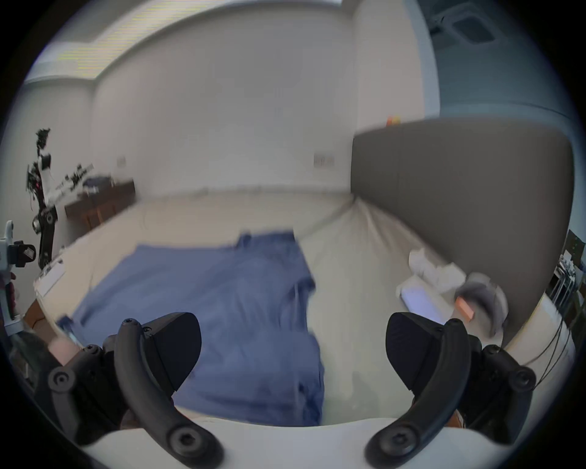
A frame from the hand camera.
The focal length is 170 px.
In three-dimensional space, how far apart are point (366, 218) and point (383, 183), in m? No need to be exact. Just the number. 0.27
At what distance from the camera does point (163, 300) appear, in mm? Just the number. 326
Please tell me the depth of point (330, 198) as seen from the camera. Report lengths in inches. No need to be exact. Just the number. 44
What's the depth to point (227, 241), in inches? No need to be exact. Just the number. 23
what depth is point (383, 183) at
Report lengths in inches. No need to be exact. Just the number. 34
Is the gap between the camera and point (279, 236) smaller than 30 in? yep
